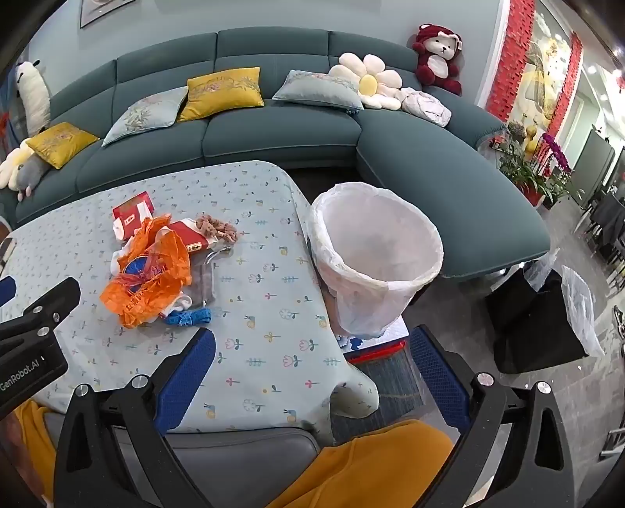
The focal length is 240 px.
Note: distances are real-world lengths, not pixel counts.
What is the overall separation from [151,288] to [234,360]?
146mm

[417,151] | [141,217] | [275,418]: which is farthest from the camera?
[417,151]

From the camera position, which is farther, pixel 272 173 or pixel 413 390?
pixel 413 390

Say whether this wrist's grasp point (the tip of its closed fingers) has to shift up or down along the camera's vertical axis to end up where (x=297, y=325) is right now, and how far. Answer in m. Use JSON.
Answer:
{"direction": "down", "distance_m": 0.047}

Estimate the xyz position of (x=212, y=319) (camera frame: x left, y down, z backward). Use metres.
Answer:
(0.141, 0.079, -0.310)

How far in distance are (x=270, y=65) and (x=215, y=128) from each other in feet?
2.171

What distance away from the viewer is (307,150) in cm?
97.3

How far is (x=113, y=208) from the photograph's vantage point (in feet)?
1.454

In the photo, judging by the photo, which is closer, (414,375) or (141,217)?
(141,217)

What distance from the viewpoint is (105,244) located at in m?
0.371

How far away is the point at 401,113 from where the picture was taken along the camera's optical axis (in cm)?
116.7

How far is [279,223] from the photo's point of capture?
1.433 feet

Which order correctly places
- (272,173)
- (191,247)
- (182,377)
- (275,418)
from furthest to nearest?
1. (272,173)
2. (191,247)
3. (275,418)
4. (182,377)

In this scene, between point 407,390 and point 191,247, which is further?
point 407,390

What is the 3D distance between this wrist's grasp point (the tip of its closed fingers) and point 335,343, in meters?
0.198

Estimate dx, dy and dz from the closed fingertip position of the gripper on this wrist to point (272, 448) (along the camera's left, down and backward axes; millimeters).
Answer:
(47, 168, -77)

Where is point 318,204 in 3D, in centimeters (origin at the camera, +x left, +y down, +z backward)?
(-0.7, -10.3, -42.2)

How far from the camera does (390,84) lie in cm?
120.8

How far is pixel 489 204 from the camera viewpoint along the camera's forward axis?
2.149 ft

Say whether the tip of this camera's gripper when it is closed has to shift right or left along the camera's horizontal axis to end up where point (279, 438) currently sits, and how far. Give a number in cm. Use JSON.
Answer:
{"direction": "left", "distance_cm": 3.9}

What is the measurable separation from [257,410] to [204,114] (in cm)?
119.0

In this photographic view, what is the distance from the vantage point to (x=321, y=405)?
0.260 metres

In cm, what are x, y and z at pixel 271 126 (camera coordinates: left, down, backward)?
(17.8, -56.9, -88.8)

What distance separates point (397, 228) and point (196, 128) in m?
0.935

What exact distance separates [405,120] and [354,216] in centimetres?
94.7

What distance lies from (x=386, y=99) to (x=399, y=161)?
782 millimetres

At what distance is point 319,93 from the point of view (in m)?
0.931
